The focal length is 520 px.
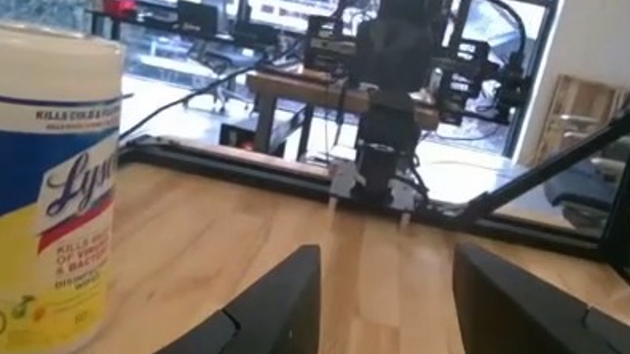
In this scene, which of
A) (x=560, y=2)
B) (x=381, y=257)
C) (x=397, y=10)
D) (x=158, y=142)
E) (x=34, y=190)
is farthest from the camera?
(x=560, y=2)

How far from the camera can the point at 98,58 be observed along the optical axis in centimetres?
32.4

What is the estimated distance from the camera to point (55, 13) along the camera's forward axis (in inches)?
188.13

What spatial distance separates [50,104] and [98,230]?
0.093m

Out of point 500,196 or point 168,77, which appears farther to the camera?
point 168,77

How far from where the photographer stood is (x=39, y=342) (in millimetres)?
345

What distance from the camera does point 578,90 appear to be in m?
4.002

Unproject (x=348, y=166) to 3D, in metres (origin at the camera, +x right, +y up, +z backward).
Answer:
(0.053, 0.016, -0.803)

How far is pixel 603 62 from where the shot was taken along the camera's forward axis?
392.4cm

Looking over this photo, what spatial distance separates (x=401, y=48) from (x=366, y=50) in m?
0.035

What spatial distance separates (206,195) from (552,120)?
387.5 centimetres

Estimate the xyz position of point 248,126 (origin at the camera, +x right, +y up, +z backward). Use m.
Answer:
(-0.332, 0.254, -2.623)

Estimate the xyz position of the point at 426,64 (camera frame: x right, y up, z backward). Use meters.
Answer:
(0.108, 0.109, -0.492)

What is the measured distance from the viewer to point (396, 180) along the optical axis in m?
0.751

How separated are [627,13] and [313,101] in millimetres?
3160

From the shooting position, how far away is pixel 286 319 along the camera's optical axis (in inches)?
2.78

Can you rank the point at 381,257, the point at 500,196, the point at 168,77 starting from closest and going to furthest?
the point at 381,257, the point at 500,196, the point at 168,77

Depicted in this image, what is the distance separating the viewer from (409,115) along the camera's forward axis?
709 mm

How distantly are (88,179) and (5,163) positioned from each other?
0.047m

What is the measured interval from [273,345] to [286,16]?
15.163 ft

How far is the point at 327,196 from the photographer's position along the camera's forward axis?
0.771m

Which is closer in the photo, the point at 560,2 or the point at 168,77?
the point at 560,2

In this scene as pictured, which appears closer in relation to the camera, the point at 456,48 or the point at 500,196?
the point at 456,48
